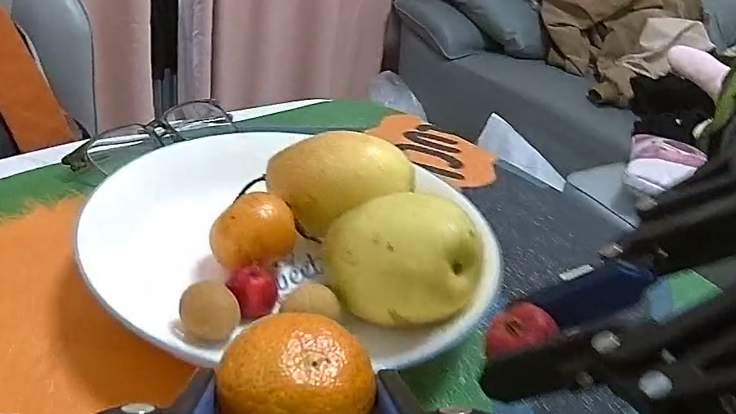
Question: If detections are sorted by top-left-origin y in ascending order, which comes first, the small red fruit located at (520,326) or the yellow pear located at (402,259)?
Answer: The yellow pear

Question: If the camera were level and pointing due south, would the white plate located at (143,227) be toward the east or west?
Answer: East

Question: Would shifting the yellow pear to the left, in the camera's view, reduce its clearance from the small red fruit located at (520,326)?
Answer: No

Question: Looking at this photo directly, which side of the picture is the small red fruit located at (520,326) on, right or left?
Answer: Right

